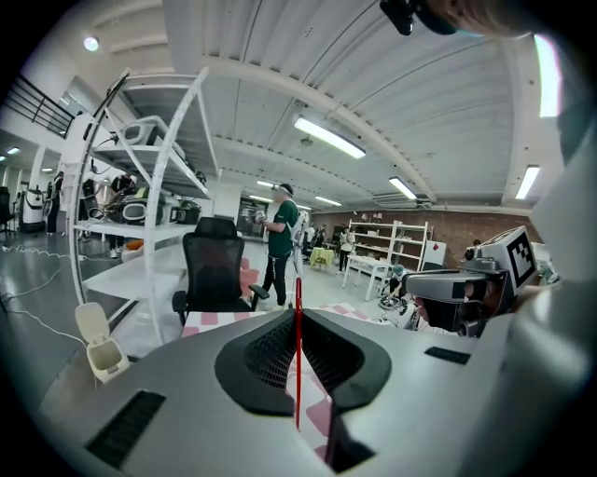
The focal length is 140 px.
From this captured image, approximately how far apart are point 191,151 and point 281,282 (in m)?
1.902

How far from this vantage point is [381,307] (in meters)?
2.303

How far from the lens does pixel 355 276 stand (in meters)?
4.228

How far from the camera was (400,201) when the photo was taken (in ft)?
12.464

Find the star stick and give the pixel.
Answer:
(298, 363)

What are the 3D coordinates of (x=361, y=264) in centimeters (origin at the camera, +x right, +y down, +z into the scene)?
(155.5, 59.5, 324.0)

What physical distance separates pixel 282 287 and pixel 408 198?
4497 mm

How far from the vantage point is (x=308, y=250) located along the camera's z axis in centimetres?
521.7

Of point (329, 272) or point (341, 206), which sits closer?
point (329, 272)

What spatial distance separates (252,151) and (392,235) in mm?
4629

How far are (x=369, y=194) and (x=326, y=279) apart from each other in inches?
127.21

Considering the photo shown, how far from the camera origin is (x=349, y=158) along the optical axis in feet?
9.238

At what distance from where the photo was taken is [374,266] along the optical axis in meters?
2.534

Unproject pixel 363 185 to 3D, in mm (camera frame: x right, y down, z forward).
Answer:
(2083, -1721, 4079)

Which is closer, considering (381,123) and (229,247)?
(229,247)

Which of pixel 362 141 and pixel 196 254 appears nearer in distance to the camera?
pixel 196 254

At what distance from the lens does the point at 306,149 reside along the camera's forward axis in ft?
9.208

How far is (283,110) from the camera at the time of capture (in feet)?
5.663
